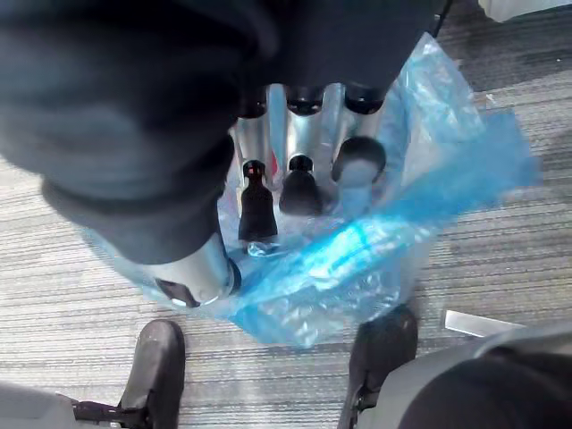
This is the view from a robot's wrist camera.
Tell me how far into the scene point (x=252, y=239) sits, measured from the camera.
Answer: 120 mm.
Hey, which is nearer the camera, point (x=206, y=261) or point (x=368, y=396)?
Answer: Point (x=206, y=261).
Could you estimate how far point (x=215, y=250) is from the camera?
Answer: 79 mm.
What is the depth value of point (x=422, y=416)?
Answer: 101 mm.
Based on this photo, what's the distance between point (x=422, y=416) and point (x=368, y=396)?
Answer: 183 mm.
